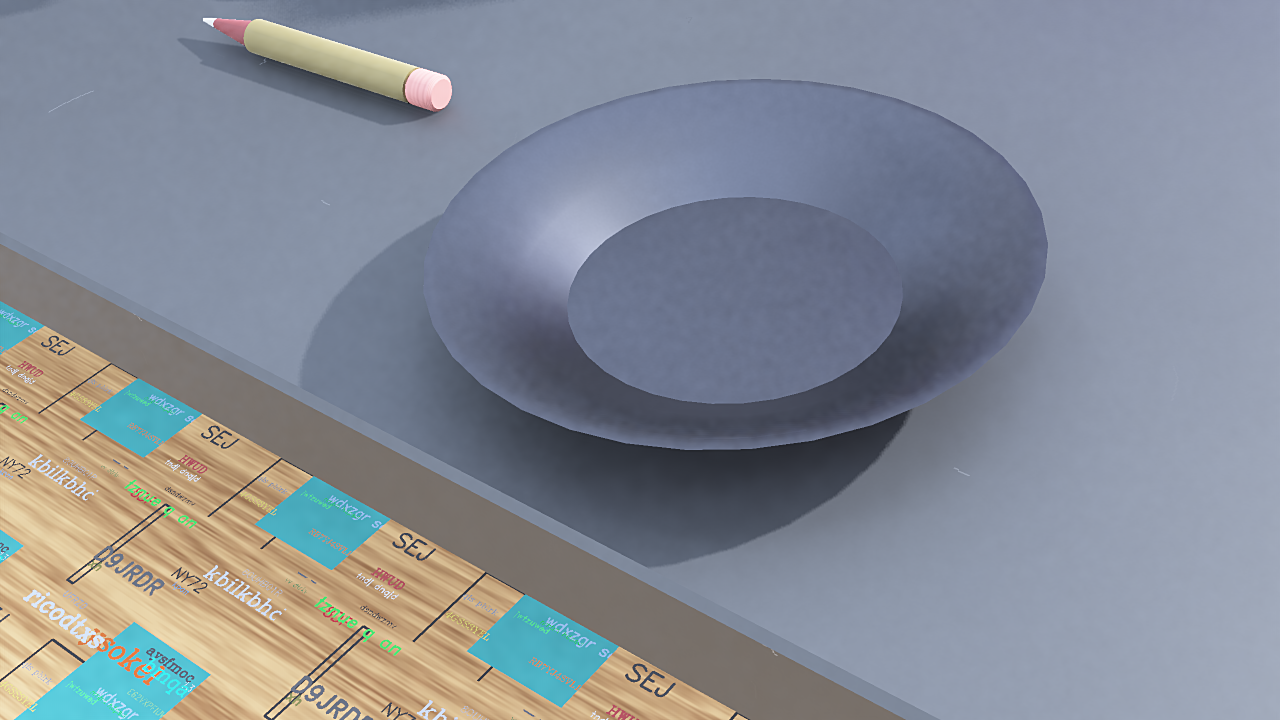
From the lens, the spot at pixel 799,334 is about 351 millimeters away.
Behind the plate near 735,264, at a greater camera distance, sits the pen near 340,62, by 85 millimeters.
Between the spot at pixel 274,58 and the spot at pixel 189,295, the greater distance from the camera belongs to the spot at pixel 274,58.
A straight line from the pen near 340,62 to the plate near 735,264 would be 153 millimeters long.
